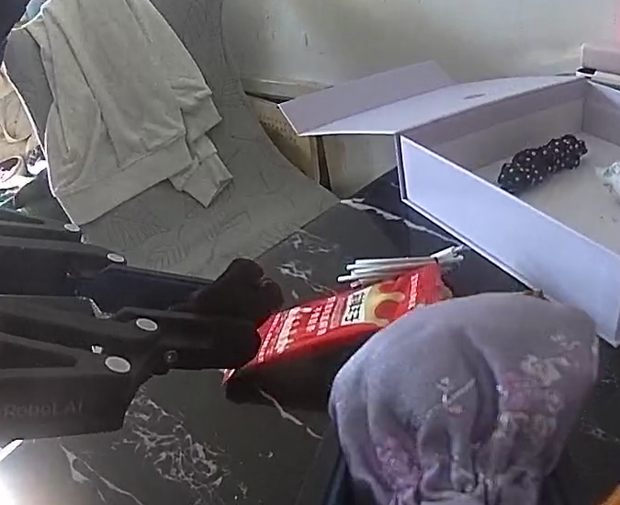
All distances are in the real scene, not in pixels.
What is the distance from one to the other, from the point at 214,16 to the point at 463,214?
0.829 meters

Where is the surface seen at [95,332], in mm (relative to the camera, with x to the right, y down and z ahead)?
(-63, 22, 155)

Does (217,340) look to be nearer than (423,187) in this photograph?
Yes

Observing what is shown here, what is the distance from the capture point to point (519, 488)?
0.278ft

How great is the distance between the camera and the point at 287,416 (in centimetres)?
30.5

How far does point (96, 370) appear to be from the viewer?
137 millimetres

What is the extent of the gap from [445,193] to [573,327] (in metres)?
0.307

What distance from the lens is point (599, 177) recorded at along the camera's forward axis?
1.362 ft

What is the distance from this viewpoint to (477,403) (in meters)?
0.094

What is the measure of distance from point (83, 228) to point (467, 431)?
92.3 centimetres

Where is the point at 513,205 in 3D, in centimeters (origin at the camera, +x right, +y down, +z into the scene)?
(12.6, -3.0, 33.6)

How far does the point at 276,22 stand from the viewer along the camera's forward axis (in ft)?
3.555

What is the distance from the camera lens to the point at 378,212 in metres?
0.465

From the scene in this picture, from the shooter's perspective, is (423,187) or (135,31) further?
(135,31)

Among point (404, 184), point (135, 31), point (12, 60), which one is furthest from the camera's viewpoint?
point (135, 31)

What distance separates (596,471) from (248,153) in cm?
93.4

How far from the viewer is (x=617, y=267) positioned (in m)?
0.269

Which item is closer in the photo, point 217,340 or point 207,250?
point 217,340

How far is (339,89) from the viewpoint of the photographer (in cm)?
68.7

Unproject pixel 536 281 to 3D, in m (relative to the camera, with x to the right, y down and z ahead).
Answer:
(0.145, 0.018, 0.341)

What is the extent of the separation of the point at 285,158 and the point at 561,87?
0.696 m

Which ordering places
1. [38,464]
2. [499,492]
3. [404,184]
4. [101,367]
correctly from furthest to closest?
[404,184]
[38,464]
[101,367]
[499,492]

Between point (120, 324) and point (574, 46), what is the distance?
0.700 metres
